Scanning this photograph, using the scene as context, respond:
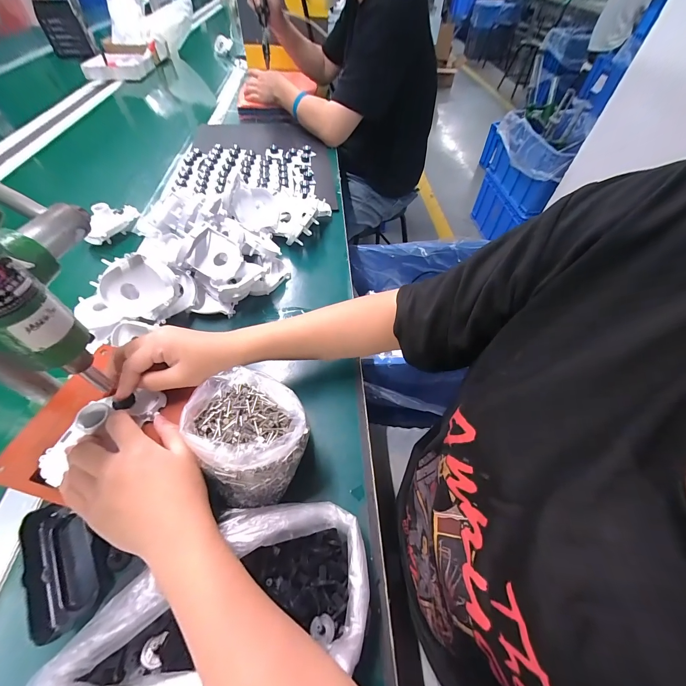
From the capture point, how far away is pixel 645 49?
80.3 cm

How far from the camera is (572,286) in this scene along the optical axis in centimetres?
20.1

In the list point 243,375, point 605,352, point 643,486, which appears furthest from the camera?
point 243,375

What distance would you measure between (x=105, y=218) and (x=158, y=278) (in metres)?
0.269

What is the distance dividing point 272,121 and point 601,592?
3.798ft

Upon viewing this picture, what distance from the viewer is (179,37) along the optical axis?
1263 mm

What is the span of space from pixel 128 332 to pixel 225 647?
35.3cm

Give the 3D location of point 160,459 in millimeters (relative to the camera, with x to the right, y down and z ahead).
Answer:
(-148, 94, 246)

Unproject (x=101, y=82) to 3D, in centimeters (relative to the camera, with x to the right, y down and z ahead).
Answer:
(-85.3, -91.9, 107.1)

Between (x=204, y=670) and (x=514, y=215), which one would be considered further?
(x=514, y=215)

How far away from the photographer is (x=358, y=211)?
106.7 centimetres

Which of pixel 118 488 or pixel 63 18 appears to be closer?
pixel 118 488

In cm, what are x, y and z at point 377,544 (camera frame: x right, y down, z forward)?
(3.4, 20.1, 30.3)

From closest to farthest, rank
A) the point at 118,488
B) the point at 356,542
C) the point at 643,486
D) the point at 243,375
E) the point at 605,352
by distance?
the point at 643,486 < the point at 605,352 < the point at 118,488 < the point at 356,542 < the point at 243,375

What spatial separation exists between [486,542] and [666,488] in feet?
0.340

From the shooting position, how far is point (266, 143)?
949 millimetres

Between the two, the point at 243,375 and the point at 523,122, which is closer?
the point at 243,375

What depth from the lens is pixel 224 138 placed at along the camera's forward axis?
3.148 ft

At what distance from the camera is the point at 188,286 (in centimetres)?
45.0

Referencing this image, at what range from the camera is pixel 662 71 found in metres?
0.842

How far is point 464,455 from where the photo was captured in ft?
0.763

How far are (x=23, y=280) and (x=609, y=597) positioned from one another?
364 mm

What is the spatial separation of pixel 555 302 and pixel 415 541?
1.030 feet
